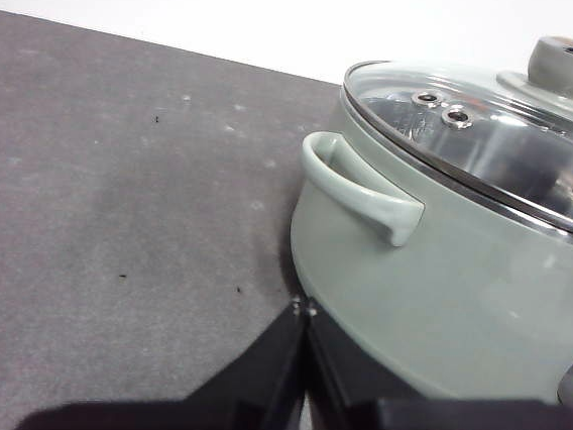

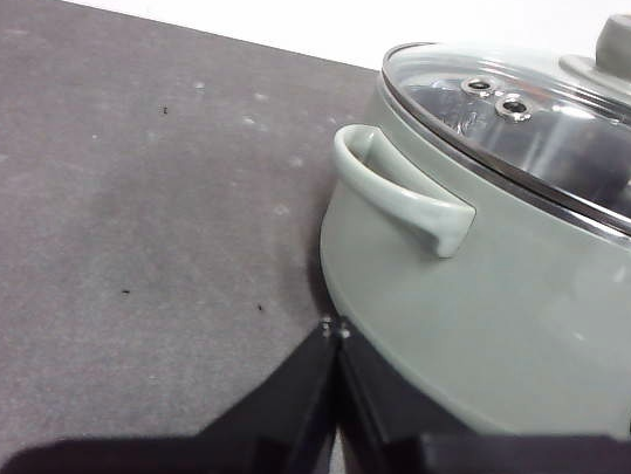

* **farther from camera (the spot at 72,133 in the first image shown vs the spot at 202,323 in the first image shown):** The spot at 72,133 in the first image shown.
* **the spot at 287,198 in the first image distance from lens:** 0.420 metres.
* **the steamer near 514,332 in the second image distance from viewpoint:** 0.213 metres.
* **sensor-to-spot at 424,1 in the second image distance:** 0.751 metres.
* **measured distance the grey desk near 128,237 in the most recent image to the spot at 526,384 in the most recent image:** 0.238 metres.
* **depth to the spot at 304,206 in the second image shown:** 0.409 metres.
